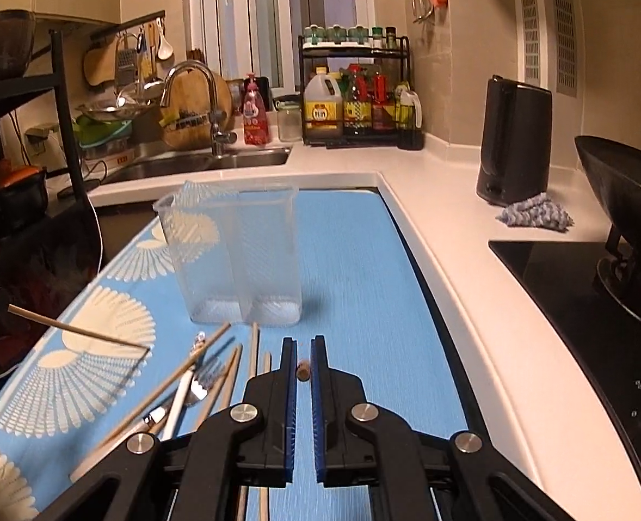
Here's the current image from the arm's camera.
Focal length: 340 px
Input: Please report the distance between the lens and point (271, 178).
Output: Around 31.0 in
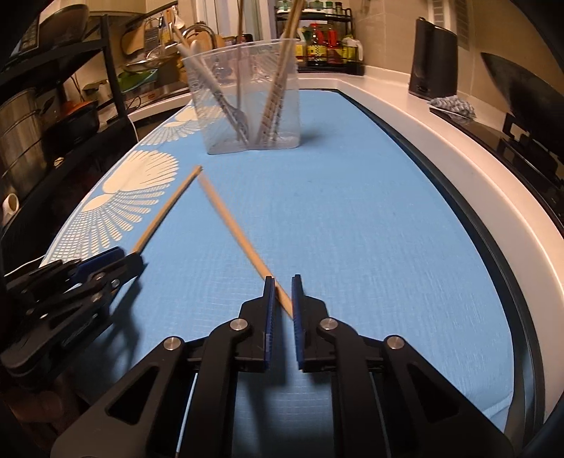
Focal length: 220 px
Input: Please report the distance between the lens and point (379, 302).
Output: Around 4.9 in
